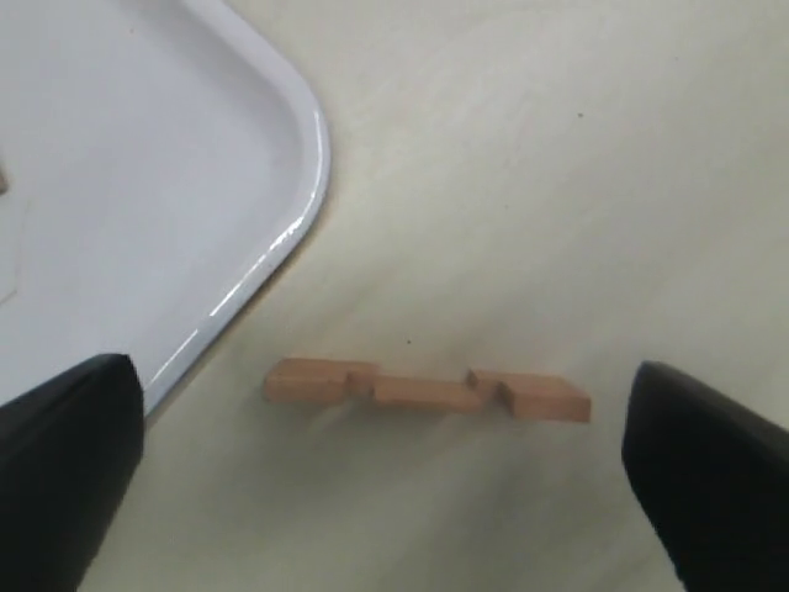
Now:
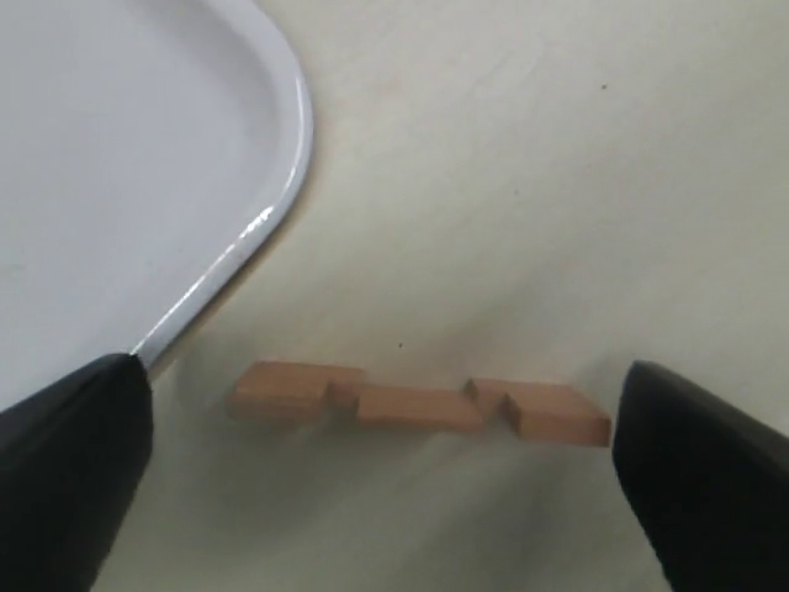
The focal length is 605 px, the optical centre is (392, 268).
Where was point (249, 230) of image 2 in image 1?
[278, 242]
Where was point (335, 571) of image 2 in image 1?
[356, 544]
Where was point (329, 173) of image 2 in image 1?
[345, 193]
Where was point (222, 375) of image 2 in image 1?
[254, 371]
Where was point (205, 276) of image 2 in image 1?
[240, 284]
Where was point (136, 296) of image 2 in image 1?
[180, 303]
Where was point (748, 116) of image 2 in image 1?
[709, 136]
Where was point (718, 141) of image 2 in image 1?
[682, 158]
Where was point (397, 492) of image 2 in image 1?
[409, 472]
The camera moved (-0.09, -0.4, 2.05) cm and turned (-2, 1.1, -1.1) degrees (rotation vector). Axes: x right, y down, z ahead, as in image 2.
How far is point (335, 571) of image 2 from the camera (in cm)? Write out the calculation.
Match in image 1: (356, 544)
Lens distortion: small
Without the rotation = (356, 544) rotated by (2, -1.1, 1.1) degrees = (340, 518)
Parallax in y = 518 - 571 = -53 px
Pixels from centre = 518 - 268 = 250 px
Depth = (focal length × move down - pixels from centre × move ahead) / parallax = (605 × (-0.4) - 250 × 2.05) / (-53) = (-242 - 512.5) / (-53) = -754.5 / (-53) = 14.2 cm
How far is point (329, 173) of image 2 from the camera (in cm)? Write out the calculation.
Match in image 1: (345, 193)
Lens distortion: small
Without the rotation = (345, 193) rotated by (2, -1.1, 1.1) degrees = (335, 170)
Parallax in x = 335 - 329 = 6 px, too small to triangulate
Estimated depth ≈ 13.8 cm
